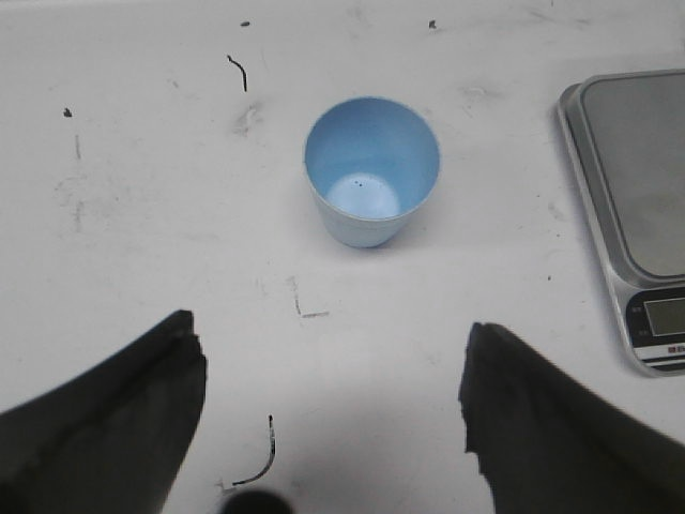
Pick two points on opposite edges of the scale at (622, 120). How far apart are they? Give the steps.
Real size ~ 17.5 cm
Opposite edges: (621, 74), (621, 334)
Size in the image = 334 - 74 = 260 px
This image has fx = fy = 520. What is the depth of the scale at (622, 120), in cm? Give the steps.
Distance = focal length * real size / size in the image = 520 * 17.5 / 260 = 35.0 cm
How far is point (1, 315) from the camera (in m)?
0.330
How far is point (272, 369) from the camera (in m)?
0.325
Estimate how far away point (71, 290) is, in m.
0.337
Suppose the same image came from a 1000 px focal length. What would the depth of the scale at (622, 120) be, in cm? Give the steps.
Distance = focal length * real size / size in the image = 1000 * 17.5 / 260 = 67.3 cm
